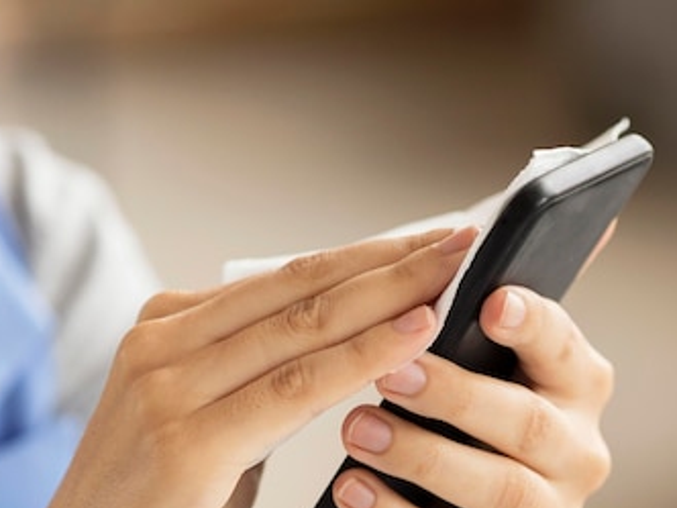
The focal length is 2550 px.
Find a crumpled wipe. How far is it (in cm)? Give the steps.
Position in the image: (455, 217)
Endpoints: (227, 282), (627, 127)
Apparent size = √((627 - 227)² + (282 - 127)²) = 429 px
Real size ≈ 10.4 cm
Depth = focal length · real size / apparent size = 2550 · 10.4 / 429 = 61.8 cm
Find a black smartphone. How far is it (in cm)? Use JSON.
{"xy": [500, 258], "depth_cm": 59.6}
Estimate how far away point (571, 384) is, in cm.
64.7
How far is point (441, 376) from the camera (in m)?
0.61
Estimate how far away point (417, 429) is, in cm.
62.3
